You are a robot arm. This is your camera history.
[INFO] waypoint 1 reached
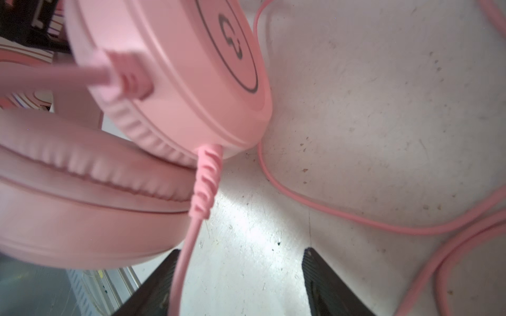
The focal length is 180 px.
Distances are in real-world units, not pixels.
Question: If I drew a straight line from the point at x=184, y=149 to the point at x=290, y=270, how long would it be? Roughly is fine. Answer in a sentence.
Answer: A straight line from the point at x=184, y=149 to the point at x=290, y=270 would be 13 centimetres long.

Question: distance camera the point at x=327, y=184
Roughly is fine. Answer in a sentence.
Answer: From the viewpoint of this photo, the point at x=327, y=184 is 14 centimetres away.

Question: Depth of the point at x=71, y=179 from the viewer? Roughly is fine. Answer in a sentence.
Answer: The distance between the lens and the point at x=71, y=179 is 6 centimetres.

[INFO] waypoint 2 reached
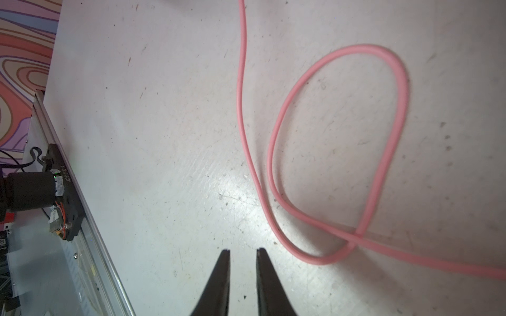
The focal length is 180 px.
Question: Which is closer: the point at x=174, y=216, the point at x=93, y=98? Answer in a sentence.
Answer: In this photo, of the point at x=174, y=216 and the point at x=93, y=98, the one closer to the camera is the point at x=174, y=216.

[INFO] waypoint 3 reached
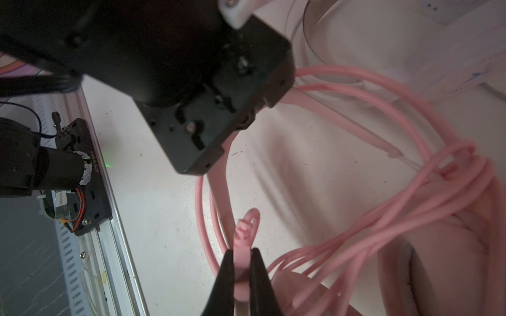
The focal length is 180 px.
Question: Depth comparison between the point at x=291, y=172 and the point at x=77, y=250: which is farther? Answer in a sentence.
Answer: In terms of distance to the camera, between the point at x=291, y=172 and the point at x=77, y=250 the larger belongs to the point at x=77, y=250.

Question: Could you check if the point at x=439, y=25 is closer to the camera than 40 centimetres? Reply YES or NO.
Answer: YES

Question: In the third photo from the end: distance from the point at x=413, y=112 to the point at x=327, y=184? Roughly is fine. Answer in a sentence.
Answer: The vector from the point at x=413, y=112 to the point at x=327, y=184 has a length of 7 centimetres.

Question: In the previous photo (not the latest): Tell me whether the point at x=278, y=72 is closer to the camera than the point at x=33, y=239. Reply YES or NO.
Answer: YES

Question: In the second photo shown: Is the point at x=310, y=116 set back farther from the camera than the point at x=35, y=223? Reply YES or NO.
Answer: NO

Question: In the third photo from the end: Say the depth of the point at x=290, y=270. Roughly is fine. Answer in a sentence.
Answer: The camera depth at the point at x=290, y=270 is 14 centimetres.

